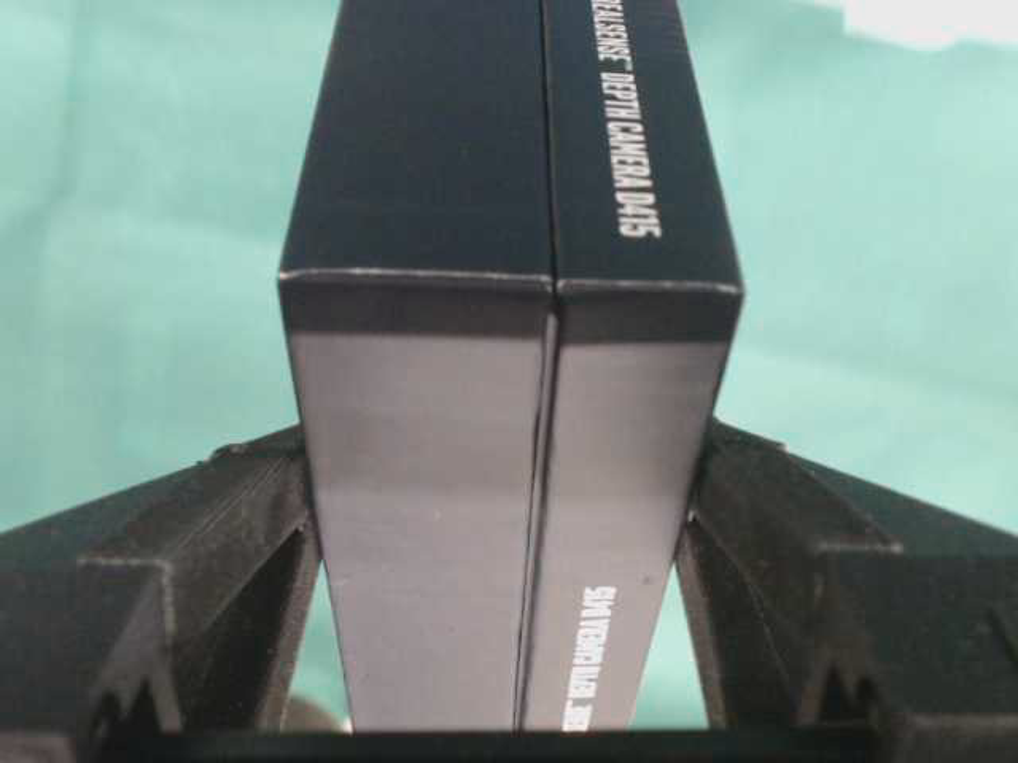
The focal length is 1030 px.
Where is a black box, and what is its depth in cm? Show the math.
Pixel: (415, 277)
Opposite edges: (293, 365), (543, 365)
Span in the image = 543 - 293 = 250 px
Physical span ≈ 2.6 cm
Distance from the camera = focal length · physical span / span in the image = 1030 · 2.6 / 250 = 10.7 cm
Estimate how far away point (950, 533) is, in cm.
9.6
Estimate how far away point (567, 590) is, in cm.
14.3
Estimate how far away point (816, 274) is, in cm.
44.1
